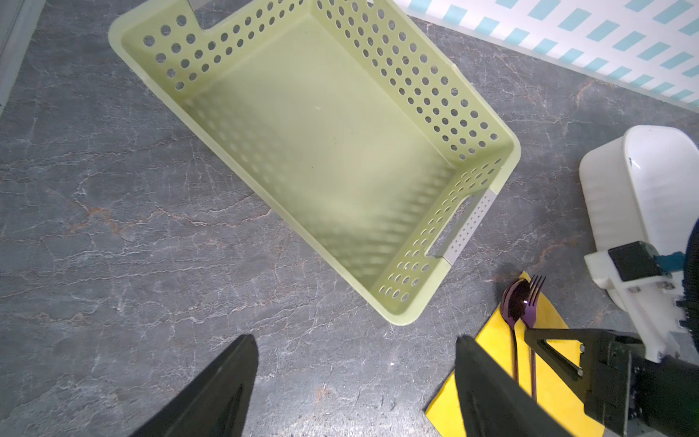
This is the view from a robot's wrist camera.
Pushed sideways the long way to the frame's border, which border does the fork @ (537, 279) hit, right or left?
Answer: Left.
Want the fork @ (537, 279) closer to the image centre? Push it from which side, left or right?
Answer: Right.
